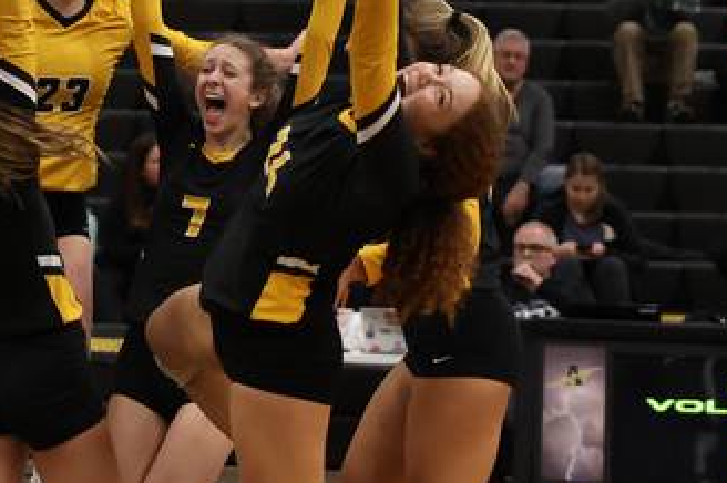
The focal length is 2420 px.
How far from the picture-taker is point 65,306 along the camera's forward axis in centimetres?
604

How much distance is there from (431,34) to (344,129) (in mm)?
571

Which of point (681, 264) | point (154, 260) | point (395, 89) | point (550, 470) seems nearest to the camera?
point (395, 89)

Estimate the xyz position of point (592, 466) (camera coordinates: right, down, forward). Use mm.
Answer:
(1077, 1059, 11438)

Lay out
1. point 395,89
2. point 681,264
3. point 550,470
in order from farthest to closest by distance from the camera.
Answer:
point 681,264, point 550,470, point 395,89

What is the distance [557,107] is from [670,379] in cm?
505

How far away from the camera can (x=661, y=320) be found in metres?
12.7

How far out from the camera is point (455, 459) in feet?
20.6

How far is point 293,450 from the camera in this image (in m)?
5.84

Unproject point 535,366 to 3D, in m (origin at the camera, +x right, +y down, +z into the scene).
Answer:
(0.81, 0.59, 11.52)

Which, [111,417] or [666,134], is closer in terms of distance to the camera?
[111,417]

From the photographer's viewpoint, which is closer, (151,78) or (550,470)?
(151,78)

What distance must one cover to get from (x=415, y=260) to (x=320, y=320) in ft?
1.13

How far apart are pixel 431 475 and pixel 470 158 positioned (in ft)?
2.83

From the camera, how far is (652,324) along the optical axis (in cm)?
1155

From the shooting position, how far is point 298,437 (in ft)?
19.2

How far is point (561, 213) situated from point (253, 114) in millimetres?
6896

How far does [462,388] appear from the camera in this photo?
247 inches

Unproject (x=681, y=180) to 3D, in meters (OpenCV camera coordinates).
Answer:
(2.02, -0.39, 15.54)

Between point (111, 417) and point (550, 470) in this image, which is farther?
point (550, 470)

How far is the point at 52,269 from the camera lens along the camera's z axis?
6031mm

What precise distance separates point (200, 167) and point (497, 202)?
20.8 feet

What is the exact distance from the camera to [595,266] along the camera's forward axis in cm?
1316
